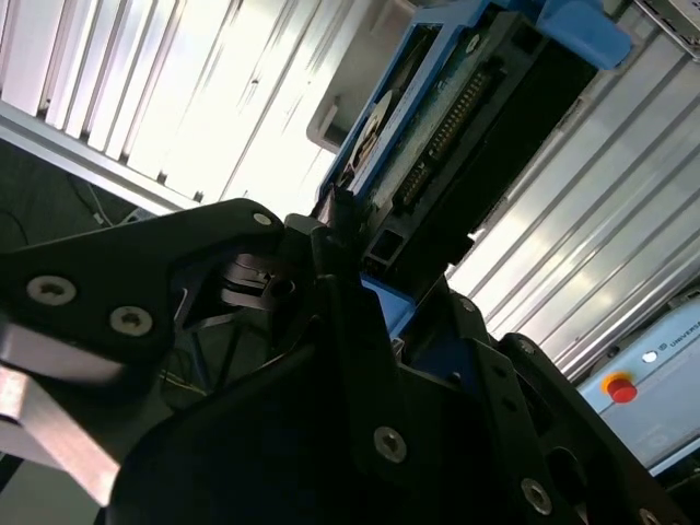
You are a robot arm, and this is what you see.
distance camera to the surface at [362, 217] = 5.6 inches
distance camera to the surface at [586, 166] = 17.0 inches
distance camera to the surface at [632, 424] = 22.4 inches
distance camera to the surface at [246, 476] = 2.4 inches
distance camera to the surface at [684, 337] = 19.2 inches
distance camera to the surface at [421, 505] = 2.6 inches
